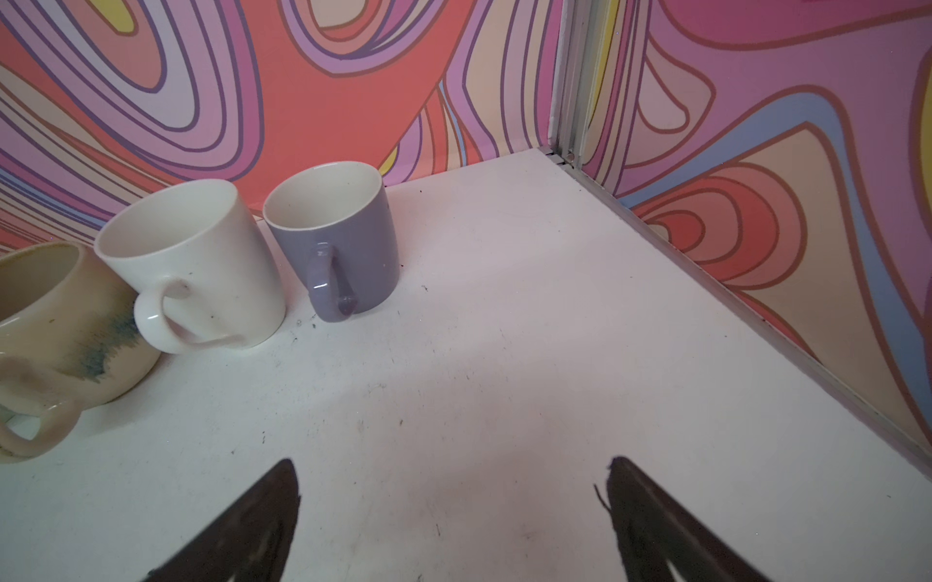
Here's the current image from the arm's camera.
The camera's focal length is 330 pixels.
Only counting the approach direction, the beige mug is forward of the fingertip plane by 10.0 cm.
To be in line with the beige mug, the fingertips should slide 22.2 cm left.
